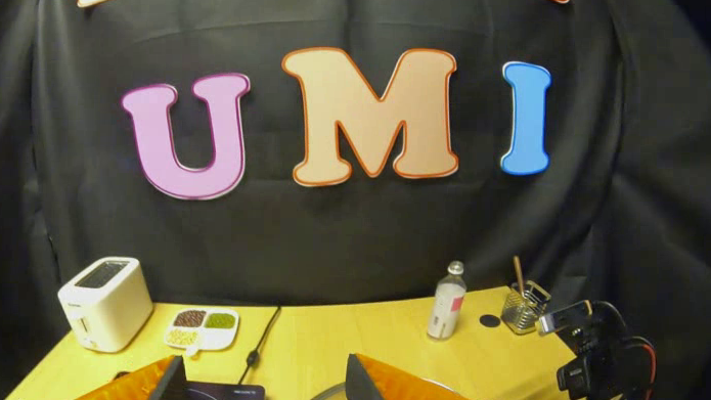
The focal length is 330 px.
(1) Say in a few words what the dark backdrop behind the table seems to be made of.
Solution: Black fabric
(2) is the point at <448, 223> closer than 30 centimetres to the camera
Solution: no
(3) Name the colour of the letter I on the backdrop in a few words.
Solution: Bright blue
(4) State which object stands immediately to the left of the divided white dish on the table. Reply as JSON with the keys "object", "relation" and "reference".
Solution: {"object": "toaster", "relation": "next to", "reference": "divided white dish"}
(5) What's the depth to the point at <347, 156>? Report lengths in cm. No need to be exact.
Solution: Roughly 63 centimetres from the viewpoint.
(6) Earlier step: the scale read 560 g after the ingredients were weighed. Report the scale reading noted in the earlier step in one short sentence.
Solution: The scale read 560 g.
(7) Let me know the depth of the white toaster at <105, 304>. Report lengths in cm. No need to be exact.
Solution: About 43 centimetres from the camera.
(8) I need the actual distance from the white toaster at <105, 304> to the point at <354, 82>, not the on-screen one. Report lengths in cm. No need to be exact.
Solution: roughly 67 centimetres
